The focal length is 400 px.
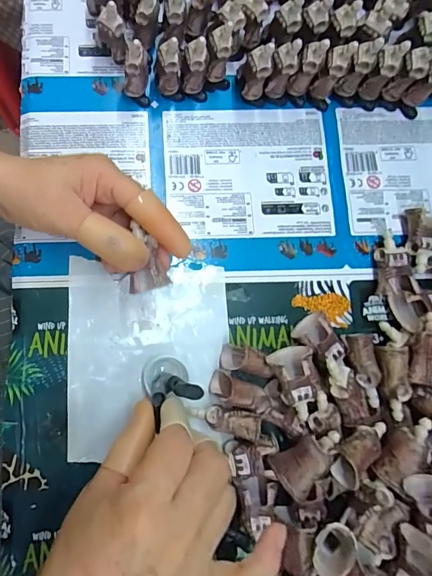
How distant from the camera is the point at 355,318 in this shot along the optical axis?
349mm

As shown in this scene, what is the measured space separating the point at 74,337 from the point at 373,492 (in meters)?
0.221

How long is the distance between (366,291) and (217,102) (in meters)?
0.194

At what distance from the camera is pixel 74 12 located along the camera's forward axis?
289mm

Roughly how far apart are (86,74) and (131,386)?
256mm

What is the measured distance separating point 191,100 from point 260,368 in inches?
8.54

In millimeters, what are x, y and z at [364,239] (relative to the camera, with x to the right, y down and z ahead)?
(110, -45, 351)

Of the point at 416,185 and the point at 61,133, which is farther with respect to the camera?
the point at 416,185

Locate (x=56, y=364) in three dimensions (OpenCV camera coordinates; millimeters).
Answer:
(-123, 54, 290)

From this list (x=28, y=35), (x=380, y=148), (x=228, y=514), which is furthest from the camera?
(x=380, y=148)

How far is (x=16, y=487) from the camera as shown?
0.283m

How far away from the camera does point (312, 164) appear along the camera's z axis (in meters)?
0.342

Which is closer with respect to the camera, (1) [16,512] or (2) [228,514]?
(2) [228,514]

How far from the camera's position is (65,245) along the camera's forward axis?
0.293 metres

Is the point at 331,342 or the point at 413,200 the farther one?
the point at 413,200

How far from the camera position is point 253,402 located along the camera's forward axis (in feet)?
1.003

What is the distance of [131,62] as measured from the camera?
0.262 meters

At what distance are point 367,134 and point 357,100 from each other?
0.098ft

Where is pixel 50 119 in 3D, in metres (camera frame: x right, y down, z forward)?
(-0.138, -0.141, 0.287)

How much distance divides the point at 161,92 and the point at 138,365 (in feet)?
0.709

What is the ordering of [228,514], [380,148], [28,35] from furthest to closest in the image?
1. [380,148]
2. [28,35]
3. [228,514]

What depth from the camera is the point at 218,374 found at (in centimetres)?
31.7

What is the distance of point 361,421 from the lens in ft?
1.054
